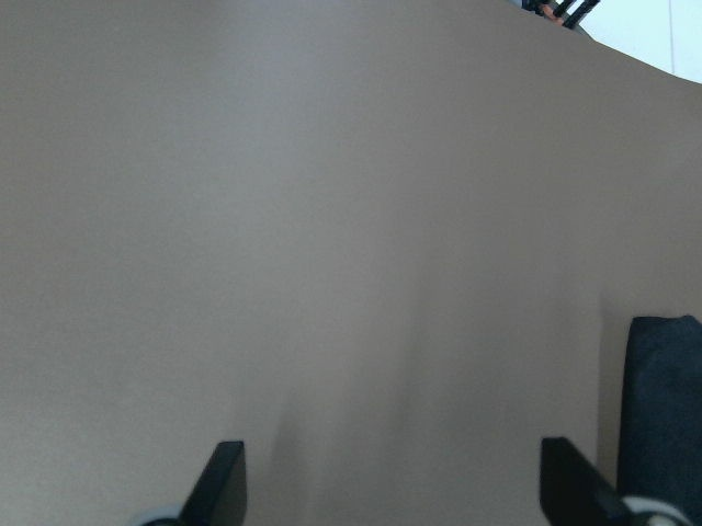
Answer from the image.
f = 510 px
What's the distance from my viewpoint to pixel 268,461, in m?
Somewhere near 0.19 m.
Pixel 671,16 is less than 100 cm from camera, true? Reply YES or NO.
YES.
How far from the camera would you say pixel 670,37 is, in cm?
49 cm or so.
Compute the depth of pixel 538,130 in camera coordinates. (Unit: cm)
About 30 cm from the camera.
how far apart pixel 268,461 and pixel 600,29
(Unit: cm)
I'd say 47 cm.
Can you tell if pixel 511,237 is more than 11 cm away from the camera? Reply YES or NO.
YES.
